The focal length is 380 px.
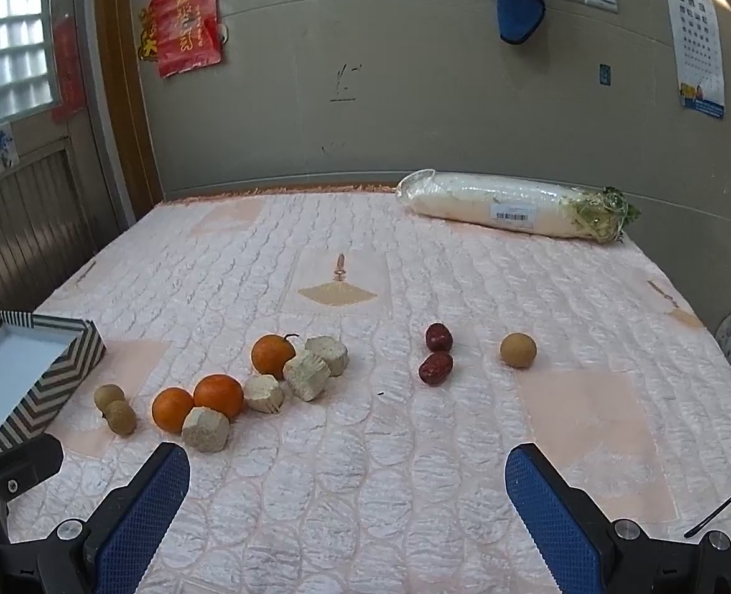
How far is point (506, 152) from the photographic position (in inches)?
29.11

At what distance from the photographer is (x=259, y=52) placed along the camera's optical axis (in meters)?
0.665

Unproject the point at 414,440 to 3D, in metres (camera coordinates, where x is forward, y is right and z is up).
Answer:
(0.228, 0.032, -0.089)

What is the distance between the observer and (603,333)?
307mm

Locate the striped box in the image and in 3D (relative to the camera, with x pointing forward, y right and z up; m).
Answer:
(46,388), at (0.228, -0.261, -0.067)

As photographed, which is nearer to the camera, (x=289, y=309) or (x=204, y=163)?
(x=289, y=309)

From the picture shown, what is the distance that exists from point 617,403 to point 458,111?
658 mm

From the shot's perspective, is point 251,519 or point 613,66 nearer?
point 251,519

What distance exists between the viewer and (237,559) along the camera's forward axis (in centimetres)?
15.8

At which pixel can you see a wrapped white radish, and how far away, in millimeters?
[513,204], 463 millimeters

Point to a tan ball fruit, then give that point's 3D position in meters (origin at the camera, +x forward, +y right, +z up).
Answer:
(518,349), at (0.270, 0.116, -0.037)

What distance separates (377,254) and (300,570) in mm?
350

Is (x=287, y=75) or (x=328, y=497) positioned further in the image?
(x=287, y=75)

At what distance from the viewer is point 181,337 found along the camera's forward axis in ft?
1.060

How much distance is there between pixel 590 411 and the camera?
0.234 metres

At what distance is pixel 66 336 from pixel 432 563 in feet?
1.270

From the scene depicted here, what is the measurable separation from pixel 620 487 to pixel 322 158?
2.552 ft

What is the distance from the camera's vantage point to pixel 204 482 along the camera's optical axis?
19.9 centimetres

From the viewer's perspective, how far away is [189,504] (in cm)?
18.4

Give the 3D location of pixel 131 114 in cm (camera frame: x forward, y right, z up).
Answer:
(68.9, -52.2, 44.0)
